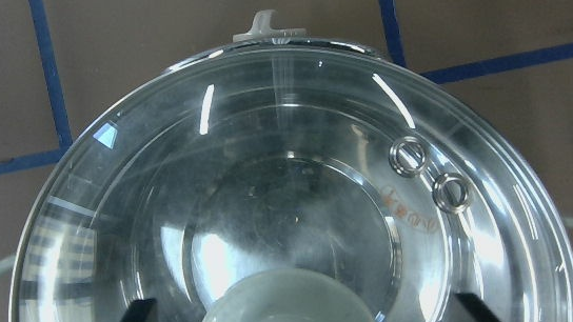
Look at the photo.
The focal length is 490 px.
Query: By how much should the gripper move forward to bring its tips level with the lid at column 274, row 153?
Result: 13.2 centimeters
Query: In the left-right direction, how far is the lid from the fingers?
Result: 0.6 centimeters to the left
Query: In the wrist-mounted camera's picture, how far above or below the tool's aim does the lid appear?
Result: 3.1 centimeters up
